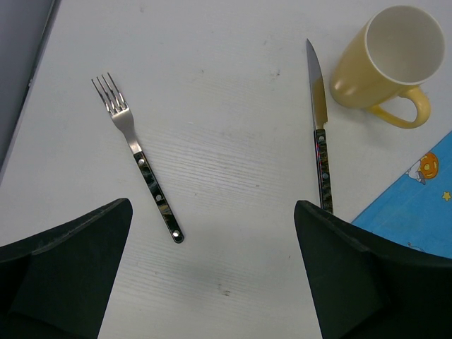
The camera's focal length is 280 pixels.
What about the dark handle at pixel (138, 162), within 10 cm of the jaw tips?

no

